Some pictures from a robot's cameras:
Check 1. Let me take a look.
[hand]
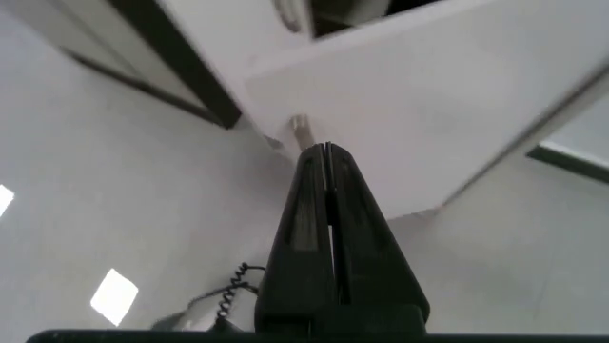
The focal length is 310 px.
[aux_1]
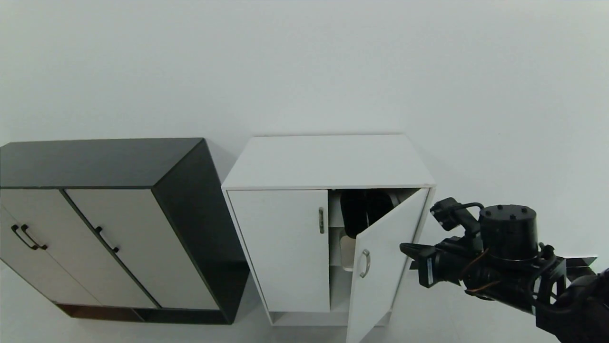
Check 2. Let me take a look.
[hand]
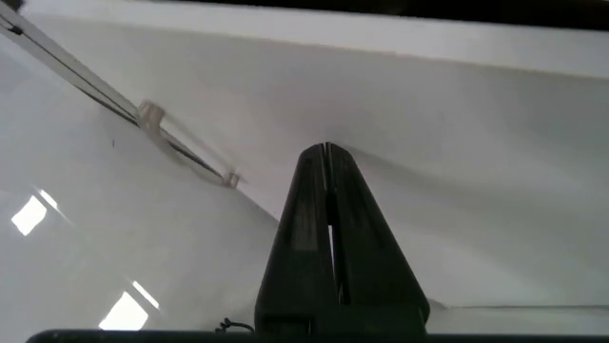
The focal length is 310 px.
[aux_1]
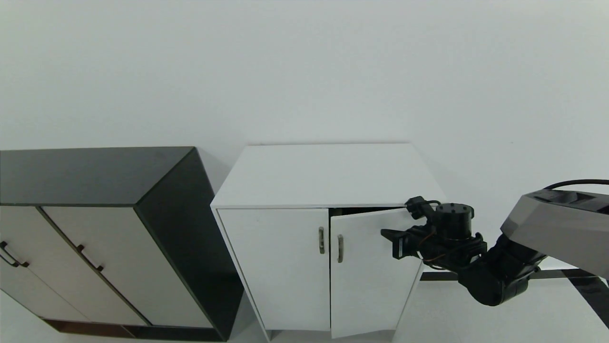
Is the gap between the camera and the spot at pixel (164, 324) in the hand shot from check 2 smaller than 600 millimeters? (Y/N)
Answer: N
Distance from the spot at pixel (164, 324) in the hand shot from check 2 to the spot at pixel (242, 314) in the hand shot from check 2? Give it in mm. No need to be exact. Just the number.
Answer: 252
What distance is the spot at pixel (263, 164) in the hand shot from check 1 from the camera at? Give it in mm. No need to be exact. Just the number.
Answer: 1056
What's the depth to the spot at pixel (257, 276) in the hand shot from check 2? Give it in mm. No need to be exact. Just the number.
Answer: 904
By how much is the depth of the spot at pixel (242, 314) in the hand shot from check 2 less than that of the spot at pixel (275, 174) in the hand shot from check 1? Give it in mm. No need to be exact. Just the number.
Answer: 152
